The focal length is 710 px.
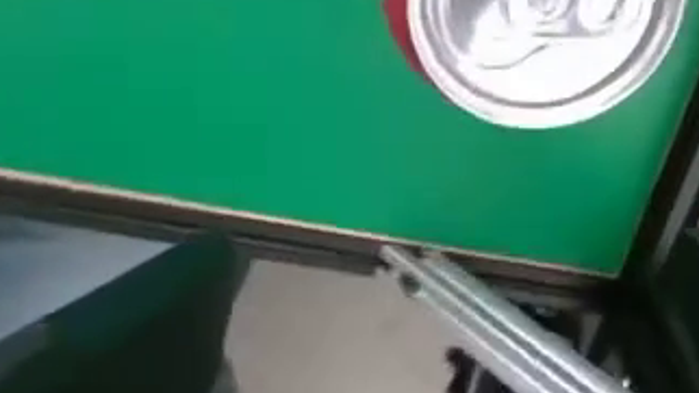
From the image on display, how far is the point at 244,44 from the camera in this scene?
0.276 metres

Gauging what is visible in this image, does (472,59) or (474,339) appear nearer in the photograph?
(472,59)

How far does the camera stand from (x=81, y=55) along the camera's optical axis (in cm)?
28.3

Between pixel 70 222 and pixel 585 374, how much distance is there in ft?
0.752

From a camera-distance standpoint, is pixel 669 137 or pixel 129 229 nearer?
pixel 669 137

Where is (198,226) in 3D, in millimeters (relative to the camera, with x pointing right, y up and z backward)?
(-67, -13, -323)

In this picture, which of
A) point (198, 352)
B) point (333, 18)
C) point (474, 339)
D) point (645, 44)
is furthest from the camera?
point (474, 339)

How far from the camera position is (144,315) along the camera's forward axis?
0.079 m

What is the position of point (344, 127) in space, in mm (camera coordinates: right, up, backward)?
(-2, 29, -291)

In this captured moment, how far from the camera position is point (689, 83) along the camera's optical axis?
0.271 metres

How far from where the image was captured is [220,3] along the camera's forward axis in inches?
10.52

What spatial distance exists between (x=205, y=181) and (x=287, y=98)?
0.181ft

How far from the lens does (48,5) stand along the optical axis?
0.273m

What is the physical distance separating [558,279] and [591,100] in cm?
18.9

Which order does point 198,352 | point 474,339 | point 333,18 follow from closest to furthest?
1. point 198,352
2. point 333,18
3. point 474,339

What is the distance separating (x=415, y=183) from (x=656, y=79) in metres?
0.108

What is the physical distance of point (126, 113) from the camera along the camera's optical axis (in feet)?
0.970

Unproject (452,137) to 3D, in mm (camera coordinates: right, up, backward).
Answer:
(43, 25, -290)

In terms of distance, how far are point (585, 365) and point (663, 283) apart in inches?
2.22

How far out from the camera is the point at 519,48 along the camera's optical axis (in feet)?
0.463

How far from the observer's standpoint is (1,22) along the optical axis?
0.279 metres

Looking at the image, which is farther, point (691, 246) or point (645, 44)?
point (645, 44)

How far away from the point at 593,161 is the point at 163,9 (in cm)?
18.4
